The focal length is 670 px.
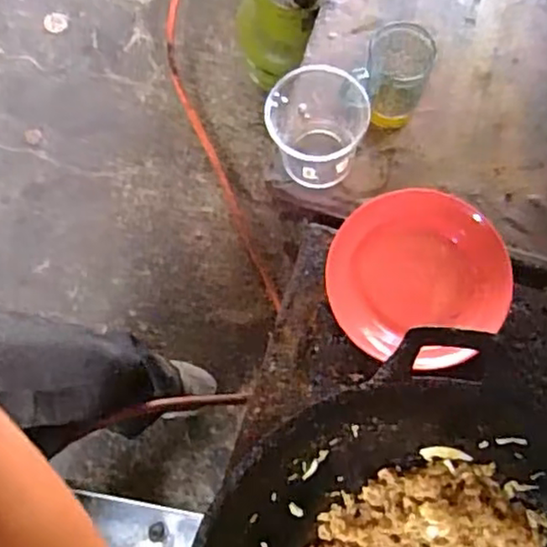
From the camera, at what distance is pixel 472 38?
88.5cm

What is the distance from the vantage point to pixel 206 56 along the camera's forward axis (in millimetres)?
1554

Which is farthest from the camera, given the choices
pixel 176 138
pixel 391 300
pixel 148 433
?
pixel 176 138

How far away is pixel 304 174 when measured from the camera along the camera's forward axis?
780mm

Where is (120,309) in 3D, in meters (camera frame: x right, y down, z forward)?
(-0.326, 0.078, 1.435)

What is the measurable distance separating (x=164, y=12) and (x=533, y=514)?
1.369 m

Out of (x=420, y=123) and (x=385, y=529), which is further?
(x=420, y=123)

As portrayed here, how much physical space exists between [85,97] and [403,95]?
3.221 feet

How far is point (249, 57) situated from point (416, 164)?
670 mm

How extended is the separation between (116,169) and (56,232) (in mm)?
190

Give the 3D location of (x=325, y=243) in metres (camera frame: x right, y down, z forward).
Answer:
(0.063, -0.036, 0.809)

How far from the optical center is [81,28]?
5.167ft

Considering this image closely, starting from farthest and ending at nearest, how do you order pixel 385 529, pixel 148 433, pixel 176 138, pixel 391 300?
pixel 176 138, pixel 148 433, pixel 391 300, pixel 385 529

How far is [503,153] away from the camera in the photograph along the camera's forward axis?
2.753 feet

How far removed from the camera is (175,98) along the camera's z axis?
1.524 meters

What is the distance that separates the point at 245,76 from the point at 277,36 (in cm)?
17.0

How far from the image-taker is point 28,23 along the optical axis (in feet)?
5.231

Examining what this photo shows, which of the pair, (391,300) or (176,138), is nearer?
(391,300)

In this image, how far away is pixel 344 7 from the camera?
35.49 inches

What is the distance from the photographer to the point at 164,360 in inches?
51.78

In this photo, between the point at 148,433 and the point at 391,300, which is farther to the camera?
the point at 148,433

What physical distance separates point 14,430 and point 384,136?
2.170 ft

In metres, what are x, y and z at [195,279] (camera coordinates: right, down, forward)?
(-0.168, 0.014, 1.439)
